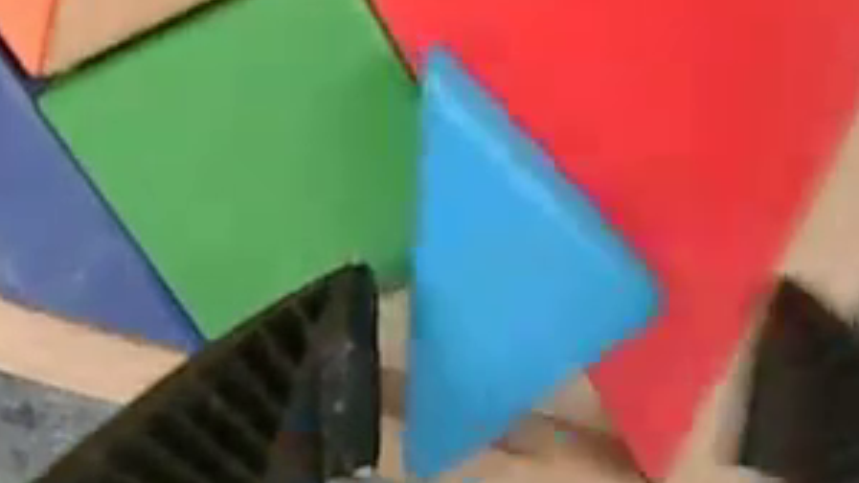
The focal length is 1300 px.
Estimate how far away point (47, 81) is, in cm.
14.0
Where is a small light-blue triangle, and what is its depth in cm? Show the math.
Pixel: (507, 254)
Edges: (415, 262), (650, 274)
Size in pixels = √((650 − 415)² + (274 − 262)²) = 235 px
Actual size ≈ 2.5 cm
Depth = focal length × actual size ÷ size in pixels = 1300 × 2.5 ÷ 235 = 13.8 cm
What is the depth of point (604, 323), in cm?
13.7
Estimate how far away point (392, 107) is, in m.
0.137
